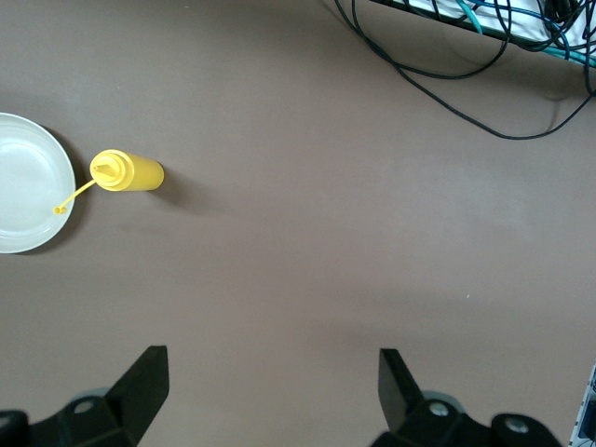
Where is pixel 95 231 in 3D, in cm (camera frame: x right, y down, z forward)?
(-31.4, 1.0, 54.8)

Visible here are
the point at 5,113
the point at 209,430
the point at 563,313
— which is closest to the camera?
the point at 5,113

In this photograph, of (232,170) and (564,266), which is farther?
(564,266)

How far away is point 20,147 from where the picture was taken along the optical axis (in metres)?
0.520

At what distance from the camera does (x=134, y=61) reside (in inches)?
20.87

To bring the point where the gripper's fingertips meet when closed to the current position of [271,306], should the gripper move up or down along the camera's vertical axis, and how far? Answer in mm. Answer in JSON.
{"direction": "down", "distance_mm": 73}

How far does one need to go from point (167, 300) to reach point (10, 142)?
322 millimetres

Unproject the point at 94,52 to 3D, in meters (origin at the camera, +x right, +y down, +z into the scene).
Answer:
(-0.302, -0.253, 0.524)

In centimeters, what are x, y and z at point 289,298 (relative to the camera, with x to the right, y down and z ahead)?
(-1.8, 11.9, 58.4)

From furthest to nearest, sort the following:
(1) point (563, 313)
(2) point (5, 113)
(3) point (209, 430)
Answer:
(1) point (563, 313)
(3) point (209, 430)
(2) point (5, 113)

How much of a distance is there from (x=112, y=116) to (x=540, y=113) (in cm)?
68.4

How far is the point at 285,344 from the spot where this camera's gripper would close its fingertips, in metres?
0.450

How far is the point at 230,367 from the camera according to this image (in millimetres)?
588

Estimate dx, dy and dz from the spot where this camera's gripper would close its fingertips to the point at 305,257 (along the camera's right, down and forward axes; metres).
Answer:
(0.020, -0.008, 0.417)

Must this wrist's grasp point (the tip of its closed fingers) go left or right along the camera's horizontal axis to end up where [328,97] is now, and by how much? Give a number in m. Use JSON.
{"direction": "right", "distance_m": 0.054}

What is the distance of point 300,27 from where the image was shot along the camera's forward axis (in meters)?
0.547

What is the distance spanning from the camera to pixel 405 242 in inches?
23.40

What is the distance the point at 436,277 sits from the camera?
1.985 feet

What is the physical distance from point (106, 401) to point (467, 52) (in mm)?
656

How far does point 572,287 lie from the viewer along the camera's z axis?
24.80 inches

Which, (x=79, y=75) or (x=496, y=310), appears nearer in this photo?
(x=79, y=75)

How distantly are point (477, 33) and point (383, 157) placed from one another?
9.88 inches

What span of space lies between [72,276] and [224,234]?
0.243 metres

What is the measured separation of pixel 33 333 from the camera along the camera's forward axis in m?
0.555

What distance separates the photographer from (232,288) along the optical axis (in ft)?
1.884

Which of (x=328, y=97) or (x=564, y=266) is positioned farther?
(x=564, y=266)

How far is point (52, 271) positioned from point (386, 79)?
0.598 m
